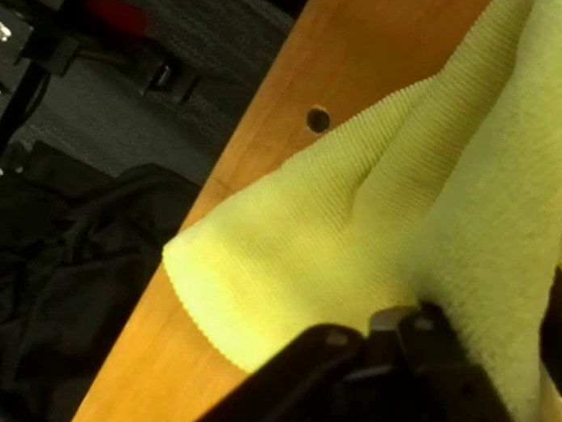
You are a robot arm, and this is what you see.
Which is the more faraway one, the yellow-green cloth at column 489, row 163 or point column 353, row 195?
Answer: point column 353, row 195
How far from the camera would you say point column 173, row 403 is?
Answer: 25.9 cm
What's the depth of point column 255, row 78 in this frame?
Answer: 111.0 cm
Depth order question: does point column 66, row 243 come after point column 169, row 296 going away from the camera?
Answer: yes
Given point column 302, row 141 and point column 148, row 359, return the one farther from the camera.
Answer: point column 148, row 359
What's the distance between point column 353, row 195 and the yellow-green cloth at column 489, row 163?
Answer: 5.5 cm
